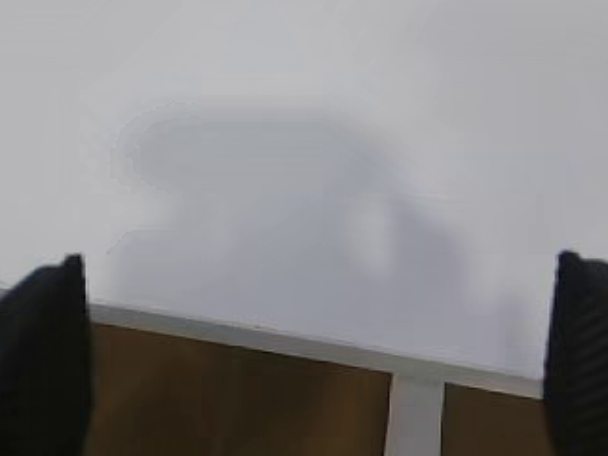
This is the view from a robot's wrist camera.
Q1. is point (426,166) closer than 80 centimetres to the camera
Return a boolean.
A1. true

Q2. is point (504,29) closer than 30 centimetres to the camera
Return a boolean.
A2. false

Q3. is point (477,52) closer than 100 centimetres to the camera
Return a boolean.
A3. true

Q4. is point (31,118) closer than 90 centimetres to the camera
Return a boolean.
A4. true

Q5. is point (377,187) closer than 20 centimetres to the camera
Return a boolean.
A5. false

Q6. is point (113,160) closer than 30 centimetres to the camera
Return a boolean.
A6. false

